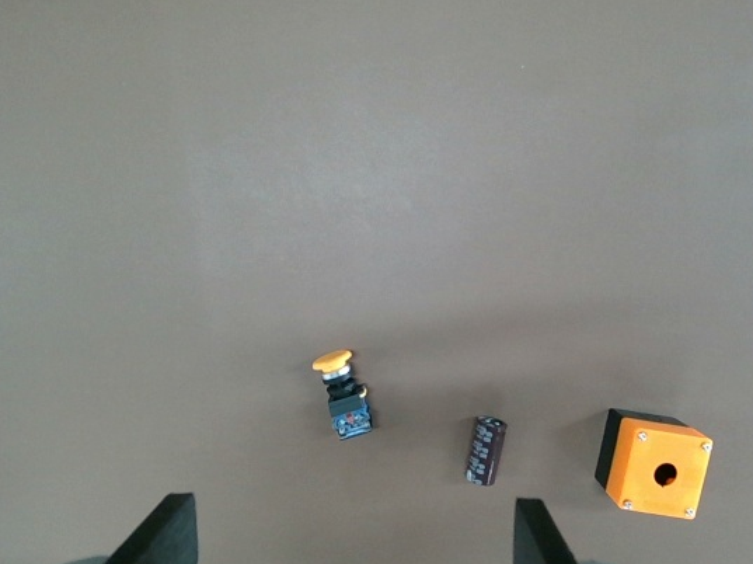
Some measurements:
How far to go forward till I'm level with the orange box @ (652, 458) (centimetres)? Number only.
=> 30.7
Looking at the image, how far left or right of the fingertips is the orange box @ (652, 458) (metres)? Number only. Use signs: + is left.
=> -0.243
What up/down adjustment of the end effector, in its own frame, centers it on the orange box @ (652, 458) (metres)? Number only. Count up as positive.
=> -0.106
